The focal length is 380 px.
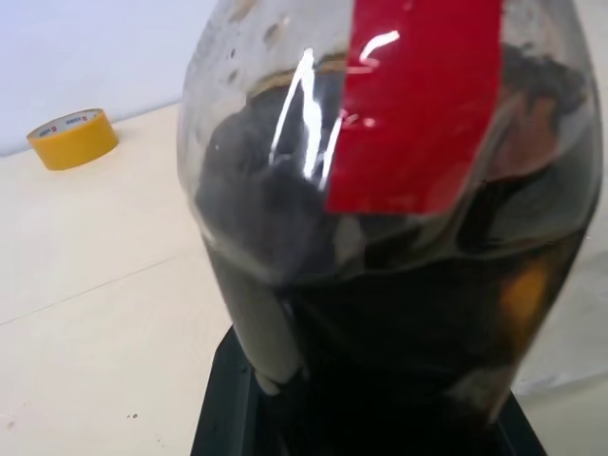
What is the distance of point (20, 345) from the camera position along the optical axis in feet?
0.680

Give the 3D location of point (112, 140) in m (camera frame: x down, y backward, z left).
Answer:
(-0.108, -0.448, 0.233)

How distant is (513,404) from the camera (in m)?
0.067

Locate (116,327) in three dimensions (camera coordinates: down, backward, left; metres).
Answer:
(0.053, -0.204, 0.104)

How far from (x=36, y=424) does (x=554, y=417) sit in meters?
0.209

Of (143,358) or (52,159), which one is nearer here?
(143,358)

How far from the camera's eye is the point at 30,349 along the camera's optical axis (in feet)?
0.666

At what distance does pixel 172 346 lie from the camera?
0.186 m

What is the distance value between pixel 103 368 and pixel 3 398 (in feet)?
0.159

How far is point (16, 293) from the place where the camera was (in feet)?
0.814

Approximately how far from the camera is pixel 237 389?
63 millimetres

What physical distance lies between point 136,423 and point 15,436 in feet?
0.185

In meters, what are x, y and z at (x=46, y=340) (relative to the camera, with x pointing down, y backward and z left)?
(0.061, -0.206, 0.144)

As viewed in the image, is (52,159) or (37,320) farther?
(52,159)

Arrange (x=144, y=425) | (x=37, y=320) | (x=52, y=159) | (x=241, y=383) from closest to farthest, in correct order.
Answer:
1. (x=241, y=383)
2. (x=144, y=425)
3. (x=37, y=320)
4. (x=52, y=159)

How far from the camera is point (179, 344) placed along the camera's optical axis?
0.611 ft

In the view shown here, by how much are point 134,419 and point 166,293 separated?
0.075 metres

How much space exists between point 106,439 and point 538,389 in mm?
170

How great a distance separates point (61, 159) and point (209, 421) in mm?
453

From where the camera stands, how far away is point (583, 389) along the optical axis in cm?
13.5

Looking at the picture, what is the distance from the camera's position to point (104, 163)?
414 mm

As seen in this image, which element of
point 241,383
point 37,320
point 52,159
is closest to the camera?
point 241,383
